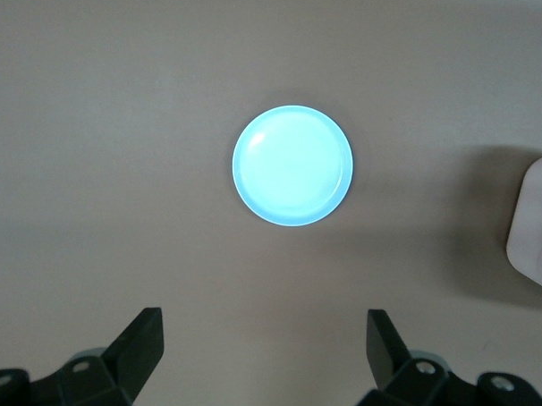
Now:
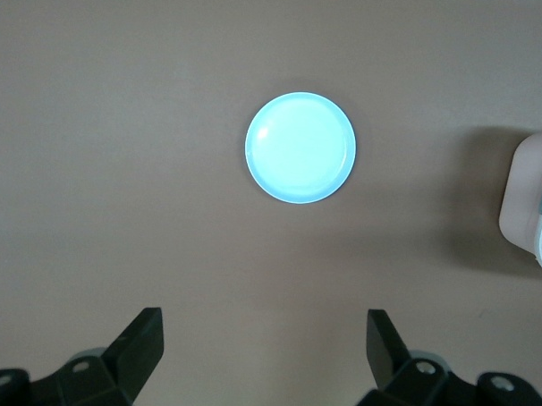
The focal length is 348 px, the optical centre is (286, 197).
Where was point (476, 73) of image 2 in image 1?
[484, 88]
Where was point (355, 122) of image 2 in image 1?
[352, 138]
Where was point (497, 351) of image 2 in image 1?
hidden
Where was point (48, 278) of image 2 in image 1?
[18, 301]
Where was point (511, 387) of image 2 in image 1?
on the gripper
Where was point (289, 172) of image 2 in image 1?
[280, 191]
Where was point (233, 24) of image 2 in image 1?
[222, 30]
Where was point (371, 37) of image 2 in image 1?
[371, 46]
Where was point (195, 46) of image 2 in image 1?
[179, 53]
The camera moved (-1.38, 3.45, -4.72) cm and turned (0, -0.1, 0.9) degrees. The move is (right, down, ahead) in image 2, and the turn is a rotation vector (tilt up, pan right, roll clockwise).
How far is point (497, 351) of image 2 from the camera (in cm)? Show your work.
In image 1: hidden, so can't triangulate
Depth: about 64.7 cm
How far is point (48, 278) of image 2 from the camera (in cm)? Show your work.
In image 1: (18, 301)
Lens distortion: small
Without the rotation = (18, 301) rotated by (0, 0.1, -0.9) degrees = (21, 305)
Shift in x = 21 - 48 = -27 px
Pixels from centre = 21 - 286 = -265 px
Depth = (focal length * move right - pixels from centre * move ahead) / shift = (348 * (-1.38) - (-265) * (-4.72)) / (-27) = (-480.24 - 1250.8) / (-27) = -1731.04 / (-27) = 64.1 cm
